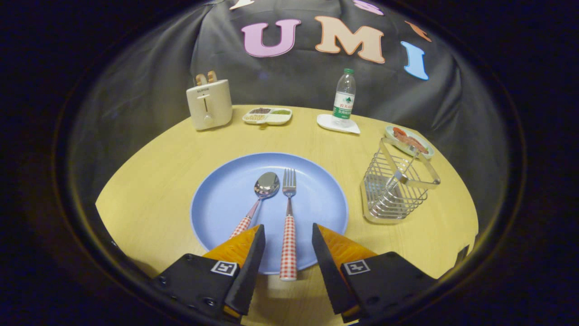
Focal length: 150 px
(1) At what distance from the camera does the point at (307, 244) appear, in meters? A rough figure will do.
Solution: 0.15
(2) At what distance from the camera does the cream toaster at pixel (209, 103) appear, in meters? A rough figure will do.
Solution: 0.34
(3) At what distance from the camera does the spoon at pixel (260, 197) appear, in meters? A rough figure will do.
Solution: 0.21
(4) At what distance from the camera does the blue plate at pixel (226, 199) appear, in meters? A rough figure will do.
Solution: 0.20
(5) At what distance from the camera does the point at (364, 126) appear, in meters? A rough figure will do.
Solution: 0.48
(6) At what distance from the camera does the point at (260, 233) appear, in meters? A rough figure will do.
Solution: 0.12
